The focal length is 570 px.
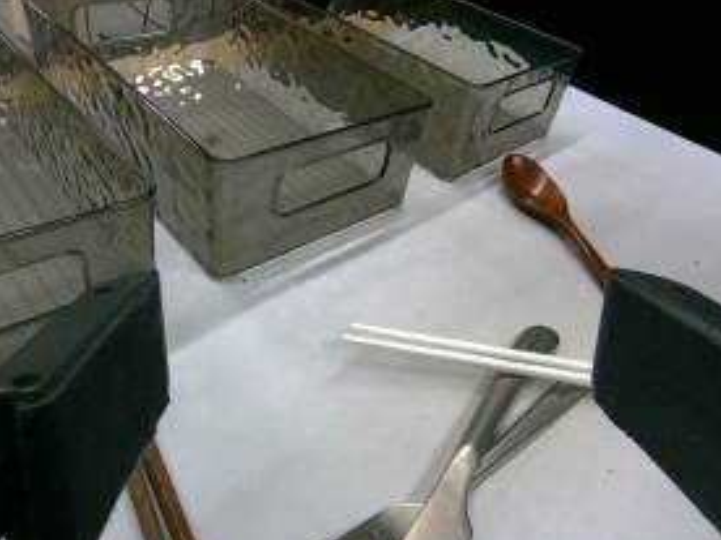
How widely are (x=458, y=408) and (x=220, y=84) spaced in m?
0.347

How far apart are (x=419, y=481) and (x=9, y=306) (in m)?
0.208

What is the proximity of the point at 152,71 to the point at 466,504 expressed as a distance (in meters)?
0.419

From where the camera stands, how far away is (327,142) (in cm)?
29.1

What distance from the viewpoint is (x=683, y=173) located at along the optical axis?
49.4cm

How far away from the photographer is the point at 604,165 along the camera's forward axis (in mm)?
483

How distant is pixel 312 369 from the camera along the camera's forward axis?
0.896 ft

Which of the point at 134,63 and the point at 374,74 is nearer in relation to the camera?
the point at 374,74

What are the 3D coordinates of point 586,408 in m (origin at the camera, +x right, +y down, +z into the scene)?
(0.111, 0.068, 0.286)

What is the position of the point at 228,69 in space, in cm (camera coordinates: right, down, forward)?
(-11.8, -17.9, 49.4)

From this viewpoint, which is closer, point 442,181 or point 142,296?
point 142,296

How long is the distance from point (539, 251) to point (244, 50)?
0.957 ft

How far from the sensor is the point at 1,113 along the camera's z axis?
38.5 cm

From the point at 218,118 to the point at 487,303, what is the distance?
0.817 ft

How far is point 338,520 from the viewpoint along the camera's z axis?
0.221 m

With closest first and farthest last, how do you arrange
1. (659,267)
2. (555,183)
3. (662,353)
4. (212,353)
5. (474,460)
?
(662,353), (474,460), (212,353), (659,267), (555,183)

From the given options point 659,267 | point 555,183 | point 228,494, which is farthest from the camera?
point 555,183

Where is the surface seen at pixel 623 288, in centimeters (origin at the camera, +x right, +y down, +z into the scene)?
(4.0, 0.3, 8.7)

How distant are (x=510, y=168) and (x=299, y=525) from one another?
29.6 cm

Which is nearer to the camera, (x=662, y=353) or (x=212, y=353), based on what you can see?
(x=662, y=353)

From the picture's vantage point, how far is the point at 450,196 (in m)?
0.409

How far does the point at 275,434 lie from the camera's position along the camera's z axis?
9.58 inches

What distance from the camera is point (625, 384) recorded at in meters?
0.088
